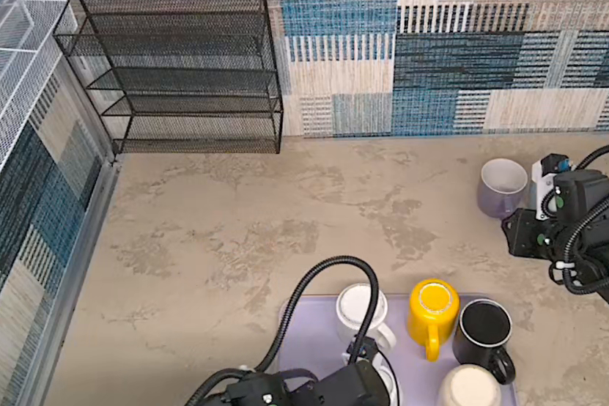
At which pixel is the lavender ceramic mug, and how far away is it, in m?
(503, 182), 1.106 m
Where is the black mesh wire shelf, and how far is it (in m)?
(166, 69), 1.126 m
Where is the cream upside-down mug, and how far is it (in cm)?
(470, 395), 78.8 cm
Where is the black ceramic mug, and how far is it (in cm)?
(484, 325), 84.8 cm
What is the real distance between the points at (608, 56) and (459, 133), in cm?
34.2
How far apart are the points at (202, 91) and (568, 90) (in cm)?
77.6
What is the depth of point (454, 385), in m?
0.791
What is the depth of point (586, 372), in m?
0.901
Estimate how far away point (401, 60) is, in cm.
112.5
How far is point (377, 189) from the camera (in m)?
1.151
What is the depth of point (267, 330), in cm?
94.9
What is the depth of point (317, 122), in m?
1.238
